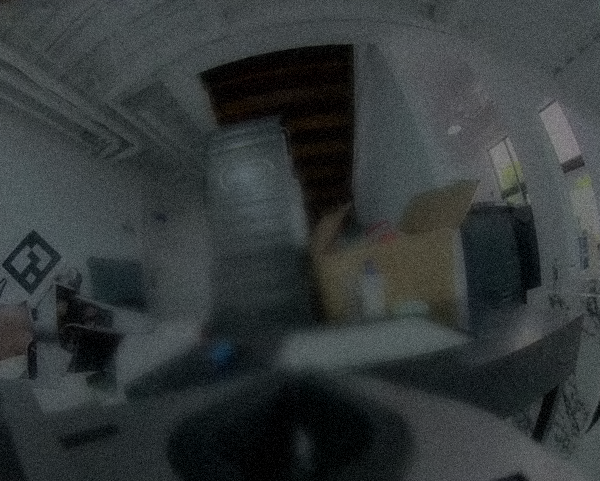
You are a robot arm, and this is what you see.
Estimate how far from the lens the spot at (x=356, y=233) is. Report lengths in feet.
Its depth is about 5.1 feet.
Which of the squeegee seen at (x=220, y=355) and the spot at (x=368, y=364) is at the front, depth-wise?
Should be the spot at (x=368, y=364).
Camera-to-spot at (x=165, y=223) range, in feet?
8.7 feet from the camera.
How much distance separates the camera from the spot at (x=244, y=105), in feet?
Somewhere near 5.6 feet.
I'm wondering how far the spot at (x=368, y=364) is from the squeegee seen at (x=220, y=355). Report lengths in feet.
About 1.0 feet, straight-line.
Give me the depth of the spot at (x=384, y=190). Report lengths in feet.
About 5.8 feet.
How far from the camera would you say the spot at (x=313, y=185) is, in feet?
Roughly 8.4 feet from the viewpoint.
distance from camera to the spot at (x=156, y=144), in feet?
6.5 feet from the camera.
